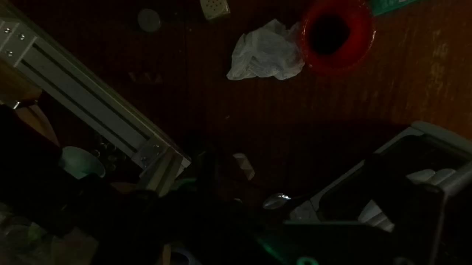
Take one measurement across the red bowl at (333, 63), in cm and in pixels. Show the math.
Actual span ≈ 14.6 cm
Edge pixels: (299, 37), (374, 37)
Span in the image = 374 - 299 = 75 px
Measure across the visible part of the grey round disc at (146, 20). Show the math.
Actual span ≈ 4.3 cm
Edge pixels: (138, 20), (160, 20)
Span in the image = 160 - 138 = 22 px
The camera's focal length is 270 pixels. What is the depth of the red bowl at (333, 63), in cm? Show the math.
Distance from the camera = focal length * actual span / span in the image = 270 * 14.6 / 75 = 52.6 cm
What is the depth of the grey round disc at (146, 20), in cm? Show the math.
Distance from the camera = focal length * actual span / span in the image = 270 * 4.3 / 22 = 52.8 cm
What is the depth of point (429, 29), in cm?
56.8
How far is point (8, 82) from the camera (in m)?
0.54
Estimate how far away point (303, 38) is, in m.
0.52
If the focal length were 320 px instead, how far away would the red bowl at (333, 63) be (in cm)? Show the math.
Distance from the camera = focal length * actual span / span in the image = 320 * 14.6 / 75 = 62.3 cm
